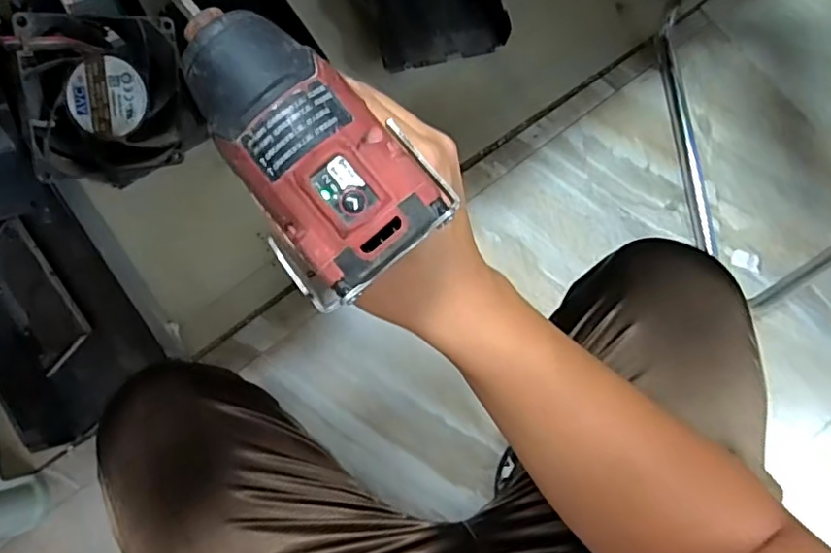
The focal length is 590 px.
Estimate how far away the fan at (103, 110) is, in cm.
31.6
